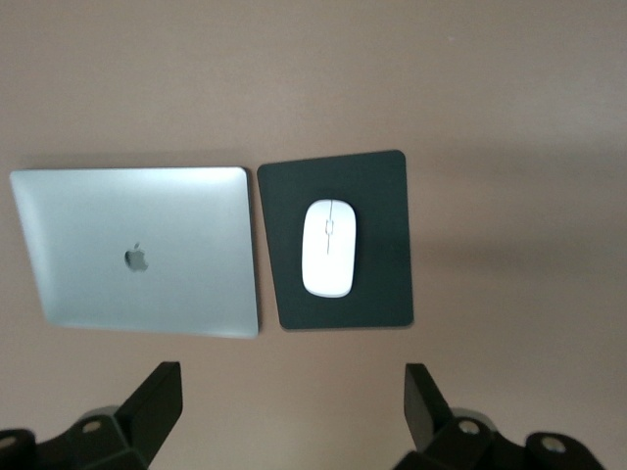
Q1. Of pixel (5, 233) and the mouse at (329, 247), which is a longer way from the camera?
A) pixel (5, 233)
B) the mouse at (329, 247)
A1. A) pixel (5, 233)

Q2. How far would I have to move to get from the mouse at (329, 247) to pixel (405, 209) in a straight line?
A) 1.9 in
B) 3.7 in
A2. B) 3.7 in

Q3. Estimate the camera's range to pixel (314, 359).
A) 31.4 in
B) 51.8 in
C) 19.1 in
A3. C) 19.1 in

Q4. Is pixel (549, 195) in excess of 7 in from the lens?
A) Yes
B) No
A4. A) Yes

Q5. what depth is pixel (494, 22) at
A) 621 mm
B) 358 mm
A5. B) 358 mm

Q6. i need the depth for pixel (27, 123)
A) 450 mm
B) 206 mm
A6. A) 450 mm

